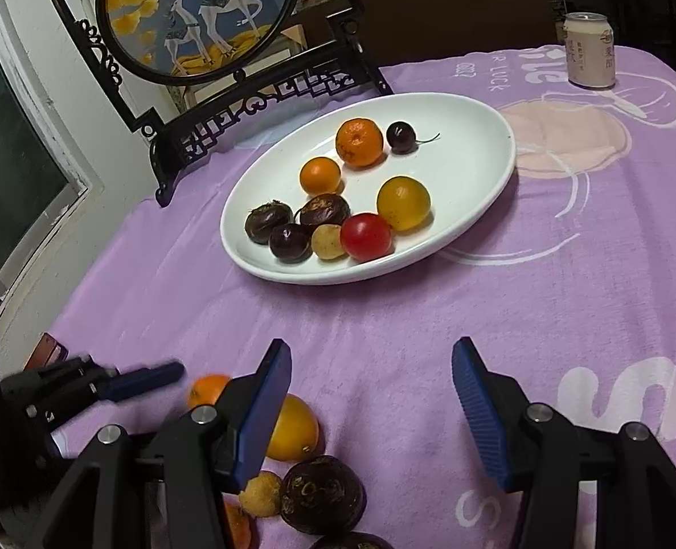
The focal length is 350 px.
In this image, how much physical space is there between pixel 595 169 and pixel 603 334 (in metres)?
0.147

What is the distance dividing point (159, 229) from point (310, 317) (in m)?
0.327

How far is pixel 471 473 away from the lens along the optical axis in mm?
132

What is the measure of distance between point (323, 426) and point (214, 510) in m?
0.131

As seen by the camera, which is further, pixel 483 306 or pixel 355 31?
pixel 355 31

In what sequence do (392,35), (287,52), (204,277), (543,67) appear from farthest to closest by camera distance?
(287,52), (392,35), (543,67), (204,277)

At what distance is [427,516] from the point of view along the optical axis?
126mm

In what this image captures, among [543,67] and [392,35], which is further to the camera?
[392,35]

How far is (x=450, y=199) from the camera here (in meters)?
0.246

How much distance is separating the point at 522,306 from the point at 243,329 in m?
0.186

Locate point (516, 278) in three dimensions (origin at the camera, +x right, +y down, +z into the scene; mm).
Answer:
(105, 3, 187)

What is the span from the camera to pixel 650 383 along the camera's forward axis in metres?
0.111

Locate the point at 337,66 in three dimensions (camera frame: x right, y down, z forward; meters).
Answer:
(-0.007, -0.309, 0.457)

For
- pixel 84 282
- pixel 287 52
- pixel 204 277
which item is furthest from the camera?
pixel 287 52

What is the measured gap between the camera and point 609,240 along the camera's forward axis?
17.1 centimetres

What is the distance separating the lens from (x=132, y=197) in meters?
1.259

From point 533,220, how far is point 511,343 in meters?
0.095

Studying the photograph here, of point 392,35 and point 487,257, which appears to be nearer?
point 487,257

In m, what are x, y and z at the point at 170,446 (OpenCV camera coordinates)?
(-0.040, 0.040, 0.069)

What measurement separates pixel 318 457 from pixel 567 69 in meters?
0.474

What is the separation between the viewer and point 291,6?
37.8 centimetres

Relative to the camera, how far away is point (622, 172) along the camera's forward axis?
195 millimetres

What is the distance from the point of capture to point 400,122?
0.299 meters
